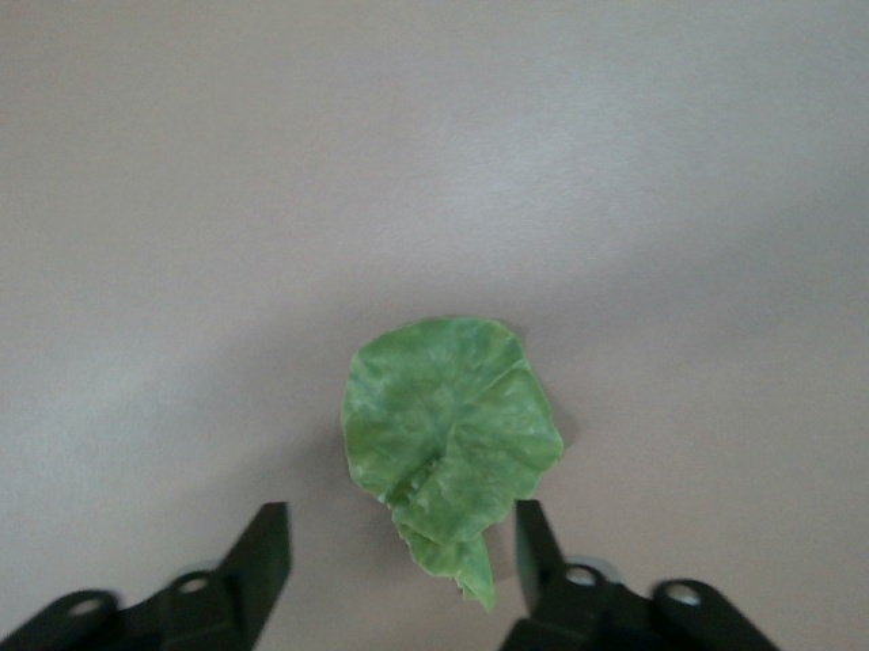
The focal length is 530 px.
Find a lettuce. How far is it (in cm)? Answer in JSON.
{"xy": [451, 434], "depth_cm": 26.9}
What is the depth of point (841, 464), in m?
0.268
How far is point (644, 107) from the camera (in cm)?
24.9
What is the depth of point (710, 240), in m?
0.256
